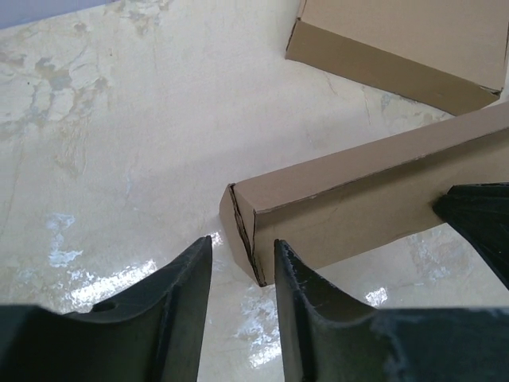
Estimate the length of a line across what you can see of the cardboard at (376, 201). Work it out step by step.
Actual size ≈ 6.0 cm
Opposite edges: (360, 146), (388, 241)
Size in pixels = √((388 − 360)² + (241 − 146)²) = 99 px
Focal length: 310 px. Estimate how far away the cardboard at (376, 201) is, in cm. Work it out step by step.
Depth = focal length × actual size / size in pixels = 310 × 6.0 / 99 = 18.8 cm
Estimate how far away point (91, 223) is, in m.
0.34
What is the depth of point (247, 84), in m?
0.39
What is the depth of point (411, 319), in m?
0.03
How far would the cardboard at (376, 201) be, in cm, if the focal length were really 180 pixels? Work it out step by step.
Depth = focal length × actual size / size in pixels = 180 × 6.0 / 99 = 10.9 cm
